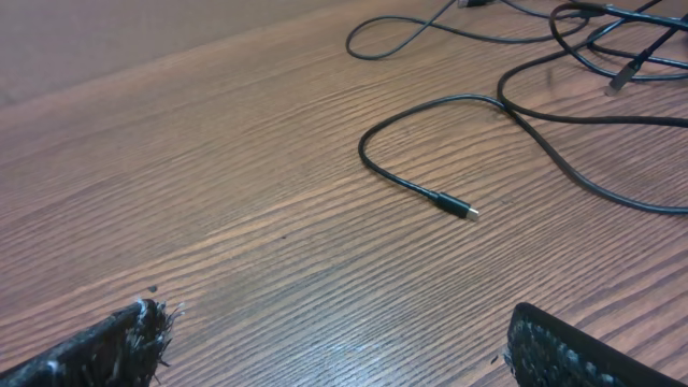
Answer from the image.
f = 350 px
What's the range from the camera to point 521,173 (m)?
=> ~0.266 m
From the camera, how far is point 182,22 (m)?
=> ~0.496 m
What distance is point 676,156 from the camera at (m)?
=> ~0.258 m
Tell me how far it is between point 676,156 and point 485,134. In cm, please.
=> ~13.5 cm
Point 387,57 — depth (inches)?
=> ~16.5 in
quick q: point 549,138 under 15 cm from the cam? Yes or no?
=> no
